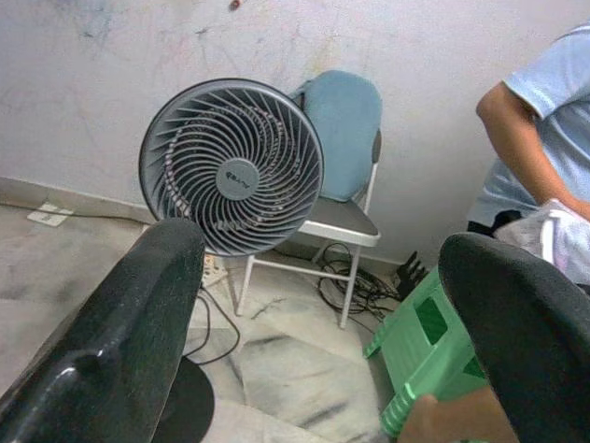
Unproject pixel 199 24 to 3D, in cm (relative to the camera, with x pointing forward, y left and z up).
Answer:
(116.5, 29.3, 60.2)

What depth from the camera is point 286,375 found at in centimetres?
110.1

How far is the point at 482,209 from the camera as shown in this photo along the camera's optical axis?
3.188 ft

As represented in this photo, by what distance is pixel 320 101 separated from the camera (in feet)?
4.13

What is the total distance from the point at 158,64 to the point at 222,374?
94.7cm

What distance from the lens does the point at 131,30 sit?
1.13 m

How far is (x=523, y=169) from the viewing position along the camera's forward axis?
32.32 inches

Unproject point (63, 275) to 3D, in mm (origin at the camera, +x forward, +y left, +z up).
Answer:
(1098, 667, -155)

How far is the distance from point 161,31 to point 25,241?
75.4cm

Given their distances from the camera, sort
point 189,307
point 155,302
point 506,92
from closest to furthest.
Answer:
1. point 155,302
2. point 189,307
3. point 506,92

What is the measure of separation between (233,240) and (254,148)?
14.4cm

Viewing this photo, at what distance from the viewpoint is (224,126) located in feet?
1.67

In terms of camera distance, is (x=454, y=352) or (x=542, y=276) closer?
(x=542, y=276)

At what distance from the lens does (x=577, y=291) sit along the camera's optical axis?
6.8 cm

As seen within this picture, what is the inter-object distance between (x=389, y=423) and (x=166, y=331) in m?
1.16

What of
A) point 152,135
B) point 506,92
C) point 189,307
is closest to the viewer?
point 189,307

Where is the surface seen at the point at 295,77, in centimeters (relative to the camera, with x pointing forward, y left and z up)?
(129.8, -0.2, 49.1)

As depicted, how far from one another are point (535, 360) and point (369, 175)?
53.11 inches

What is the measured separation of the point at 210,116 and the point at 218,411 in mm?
749

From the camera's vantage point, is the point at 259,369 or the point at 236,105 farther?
the point at 259,369

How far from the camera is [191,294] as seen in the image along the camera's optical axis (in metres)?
0.09

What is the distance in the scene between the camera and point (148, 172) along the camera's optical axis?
1.675 feet

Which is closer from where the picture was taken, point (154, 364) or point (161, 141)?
point (154, 364)
